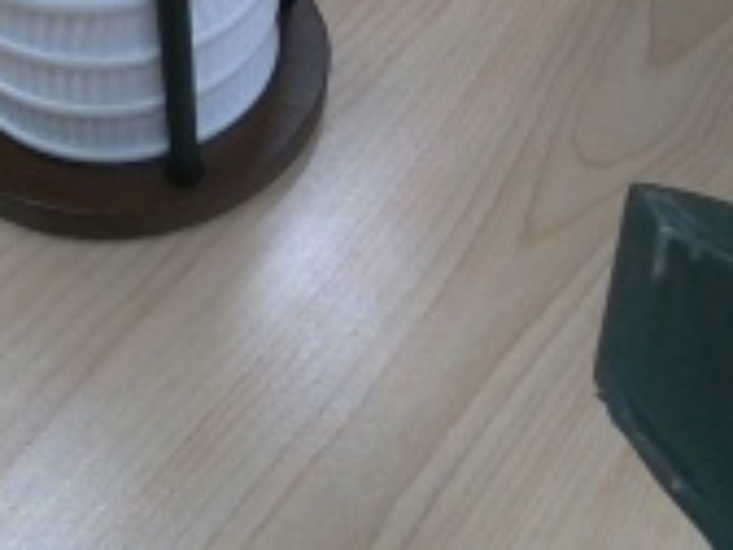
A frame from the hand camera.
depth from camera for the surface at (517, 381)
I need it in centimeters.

about 21.1 cm

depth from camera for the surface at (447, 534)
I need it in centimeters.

about 18.9 cm

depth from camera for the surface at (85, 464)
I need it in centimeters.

about 18.6 cm

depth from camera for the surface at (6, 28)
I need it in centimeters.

about 18.5 cm

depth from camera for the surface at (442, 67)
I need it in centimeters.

about 26.1 cm

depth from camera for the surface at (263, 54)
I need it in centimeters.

about 22.5 cm

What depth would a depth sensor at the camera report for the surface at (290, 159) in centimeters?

about 23.2 cm

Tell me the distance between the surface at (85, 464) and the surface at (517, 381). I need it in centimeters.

about 9.2 cm

